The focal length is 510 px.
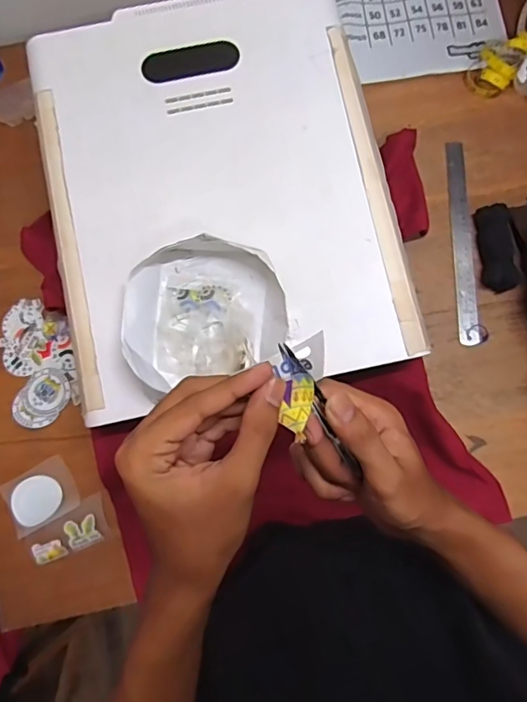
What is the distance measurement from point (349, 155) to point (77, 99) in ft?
1.13

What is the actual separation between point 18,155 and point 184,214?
0.39 metres

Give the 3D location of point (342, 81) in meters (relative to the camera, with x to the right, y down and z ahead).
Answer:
(0.099, -0.337, 0.635)

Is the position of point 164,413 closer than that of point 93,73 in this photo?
Yes

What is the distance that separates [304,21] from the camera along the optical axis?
64.9 centimetres

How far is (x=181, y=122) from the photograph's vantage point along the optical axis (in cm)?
63.2

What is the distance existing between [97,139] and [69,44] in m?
0.14

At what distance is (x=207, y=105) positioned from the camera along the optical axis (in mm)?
633

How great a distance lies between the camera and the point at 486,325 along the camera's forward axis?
2.470 ft

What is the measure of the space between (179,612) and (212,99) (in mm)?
578

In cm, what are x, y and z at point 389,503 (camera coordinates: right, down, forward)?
(7.8, 9.5, 31.5)

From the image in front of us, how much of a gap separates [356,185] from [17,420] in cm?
55.9

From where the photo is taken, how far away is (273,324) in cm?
57.0

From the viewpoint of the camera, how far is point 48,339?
748 millimetres

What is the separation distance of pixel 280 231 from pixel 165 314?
16.8cm

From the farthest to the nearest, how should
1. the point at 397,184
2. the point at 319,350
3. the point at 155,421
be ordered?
the point at 397,184 > the point at 319,350 > the point at 155,421

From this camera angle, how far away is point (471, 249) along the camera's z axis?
30.43 inches

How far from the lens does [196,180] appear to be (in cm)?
62.6

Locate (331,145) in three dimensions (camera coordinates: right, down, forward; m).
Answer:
(0.083, -0.250, 0.619)

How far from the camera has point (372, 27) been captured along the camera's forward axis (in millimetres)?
848

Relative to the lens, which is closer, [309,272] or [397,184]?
[309,272]

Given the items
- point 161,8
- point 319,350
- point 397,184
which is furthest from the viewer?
point 397,184

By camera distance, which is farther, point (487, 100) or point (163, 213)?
point (487, 100)
